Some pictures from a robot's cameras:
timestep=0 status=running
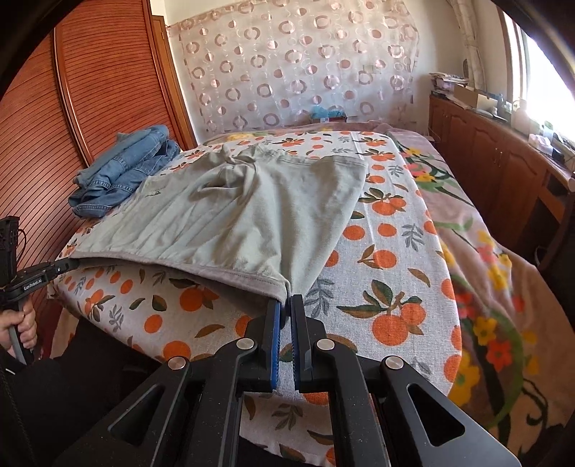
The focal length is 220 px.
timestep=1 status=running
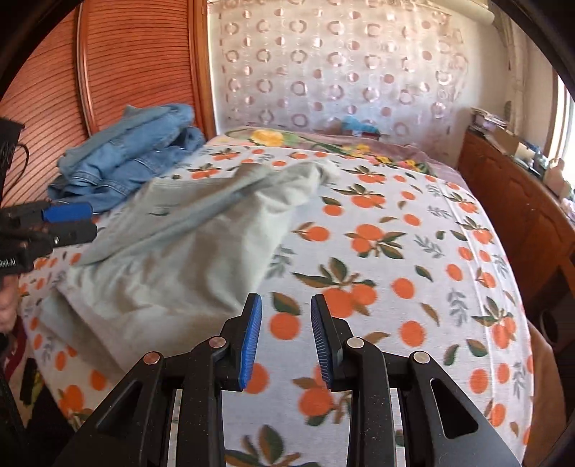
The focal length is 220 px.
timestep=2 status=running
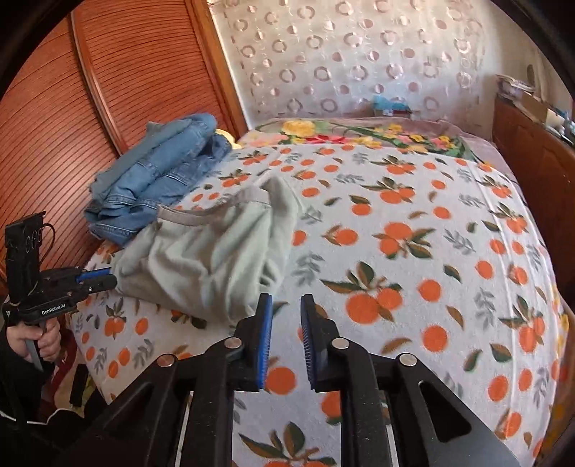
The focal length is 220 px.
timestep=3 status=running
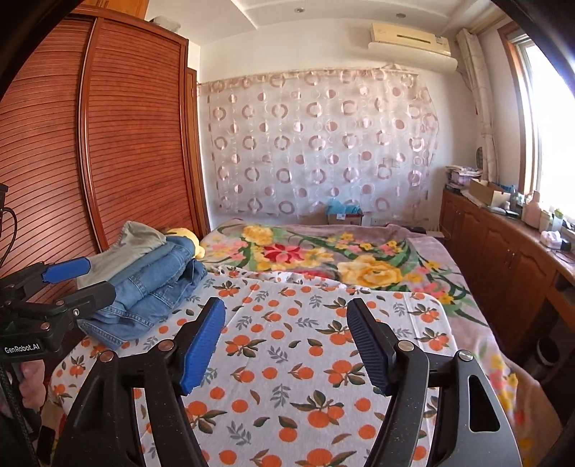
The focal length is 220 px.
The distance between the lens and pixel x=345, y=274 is ninety-eight centimetres.
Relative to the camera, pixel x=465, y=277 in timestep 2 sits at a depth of fourteen centimetres.
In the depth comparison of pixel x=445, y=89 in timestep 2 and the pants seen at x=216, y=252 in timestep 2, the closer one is the pants seen at x=216, y=252 in timestep 2.
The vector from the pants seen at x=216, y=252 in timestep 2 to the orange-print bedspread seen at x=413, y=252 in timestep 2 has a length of seventeen centimetres.
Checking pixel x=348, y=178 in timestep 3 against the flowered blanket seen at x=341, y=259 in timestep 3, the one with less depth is the flowered blanket seen at x=341, y=259 in timestep 3.
